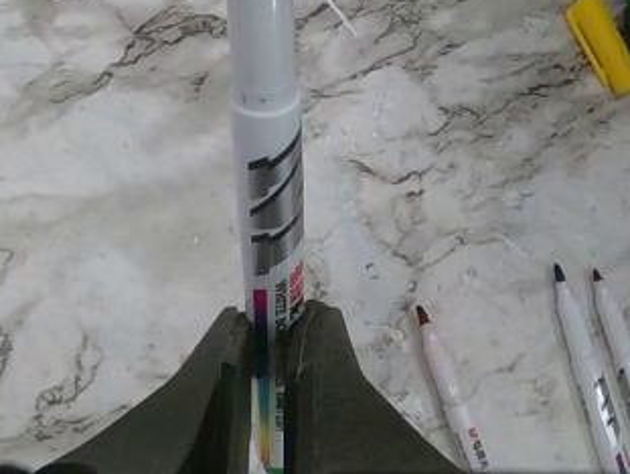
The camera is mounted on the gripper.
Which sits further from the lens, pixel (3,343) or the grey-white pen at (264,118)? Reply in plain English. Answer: In this photo, of the grey-white pen at (264,118) and pixel (3,343), the more distant one is pixel (3,343).
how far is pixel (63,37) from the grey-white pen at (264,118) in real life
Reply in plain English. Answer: The distance of the grey-white pen at (264,118) from pixel (63,37) is about 176 millimeters.
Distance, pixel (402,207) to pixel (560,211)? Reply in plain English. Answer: A string stretched from pixel (402,207) to pixel (560,211) would measure 63 millimeters.
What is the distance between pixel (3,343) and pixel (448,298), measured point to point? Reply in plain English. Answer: Measured point to point, pixel (3,343) and pixel (448,298) are 150 millimeters apart.
